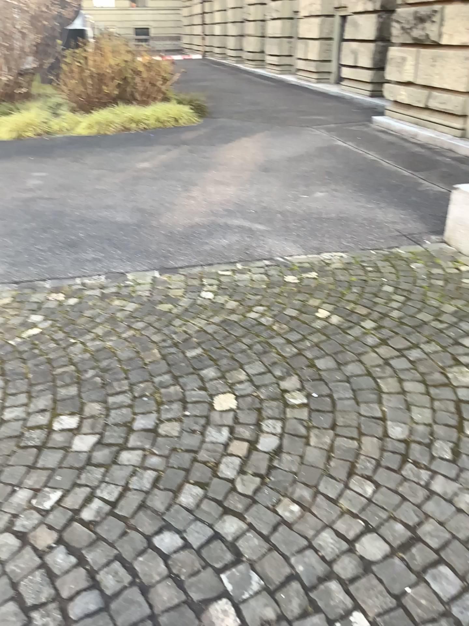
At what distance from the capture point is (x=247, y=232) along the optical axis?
410 cm

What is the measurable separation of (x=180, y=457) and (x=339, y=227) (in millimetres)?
2734

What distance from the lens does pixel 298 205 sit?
472 cm

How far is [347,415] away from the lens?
7.07ft

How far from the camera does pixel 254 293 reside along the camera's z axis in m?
3.15

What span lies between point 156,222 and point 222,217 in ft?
1.92

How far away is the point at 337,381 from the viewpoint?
2.37m

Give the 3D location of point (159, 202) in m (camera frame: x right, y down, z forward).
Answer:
(-0.69, -0.95, 4.80)

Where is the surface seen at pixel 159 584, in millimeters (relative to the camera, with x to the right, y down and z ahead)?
(-218, 811, 1515)

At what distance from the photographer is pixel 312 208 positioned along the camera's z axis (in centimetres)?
465

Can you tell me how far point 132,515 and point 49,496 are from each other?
31cm

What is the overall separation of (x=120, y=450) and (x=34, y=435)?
1.21ft

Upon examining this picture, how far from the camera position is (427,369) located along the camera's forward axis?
2.42 metres

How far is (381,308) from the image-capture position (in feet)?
9.77

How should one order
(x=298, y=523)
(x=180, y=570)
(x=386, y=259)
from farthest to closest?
(x=386, y=259), (x=298, y=523), (x=180, y=570)

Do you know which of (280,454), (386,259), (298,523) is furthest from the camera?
(386,259)

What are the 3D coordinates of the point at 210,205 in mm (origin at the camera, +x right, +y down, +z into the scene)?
(-215, -925, 4770)

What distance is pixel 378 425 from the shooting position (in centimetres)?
210

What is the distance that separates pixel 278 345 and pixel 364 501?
1.02m

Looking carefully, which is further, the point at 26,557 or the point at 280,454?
the point at 280,454

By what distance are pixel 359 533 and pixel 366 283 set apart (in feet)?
6.18

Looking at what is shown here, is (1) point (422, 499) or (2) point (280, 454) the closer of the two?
(1) point (422, 499)

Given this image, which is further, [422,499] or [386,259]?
[386,259]
